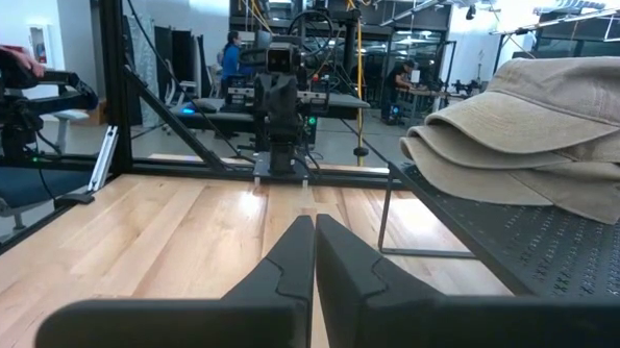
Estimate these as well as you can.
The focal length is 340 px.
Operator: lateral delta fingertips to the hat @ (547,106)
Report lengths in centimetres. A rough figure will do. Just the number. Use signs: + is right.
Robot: +25
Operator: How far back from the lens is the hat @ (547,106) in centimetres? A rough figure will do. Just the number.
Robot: 33
